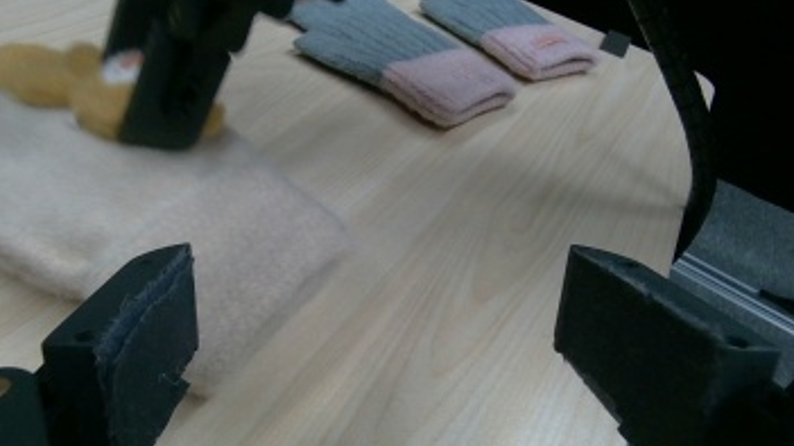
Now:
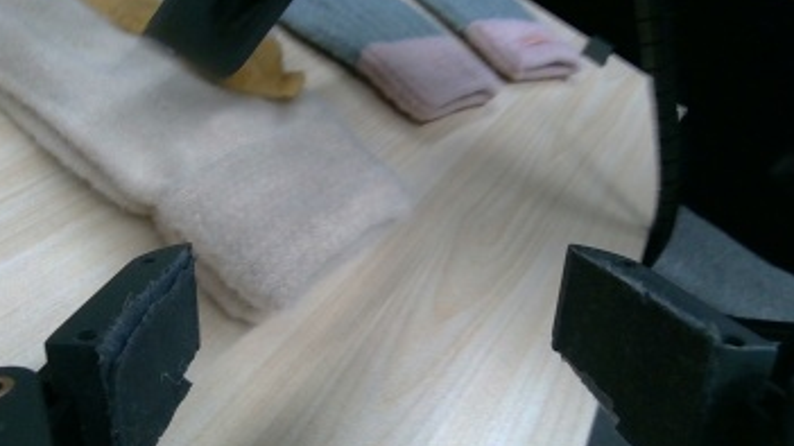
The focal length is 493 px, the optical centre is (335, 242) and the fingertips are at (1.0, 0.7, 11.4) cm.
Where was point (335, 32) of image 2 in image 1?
[358, 58]
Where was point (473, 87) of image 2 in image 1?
[492, 90]
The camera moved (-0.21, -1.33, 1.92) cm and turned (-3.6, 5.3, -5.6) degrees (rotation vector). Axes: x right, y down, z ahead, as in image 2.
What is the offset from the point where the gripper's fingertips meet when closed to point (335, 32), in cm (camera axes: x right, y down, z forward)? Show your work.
In image 1: (358, 58)
Lens distortion: small
With the camera's turn undone = (358, 58) rotated by (3.6, -5.3, 5.6) degrees = (332, 23)
Parallax in y = 23 - 32 = -9 px, too small to triangulate
Estimated depth: about 27.2 cm
Right of the camera = (x - centre x) * depth / focal length = (335 - 335) * 27.2 / 493 = 0.0 cm
Down from the camera = (y - centre y) * depth / focal length = (32 - 242) * 27.2 / 493 = -11.6 cm
Offset = (right, down, depth) - fingertips = (0.0, -11.6, 27.2) - (1.0, 0.7, 11.4) = (-1.0, -12.3, 15.8) cm
Would the fingertips close on that exact spot? no
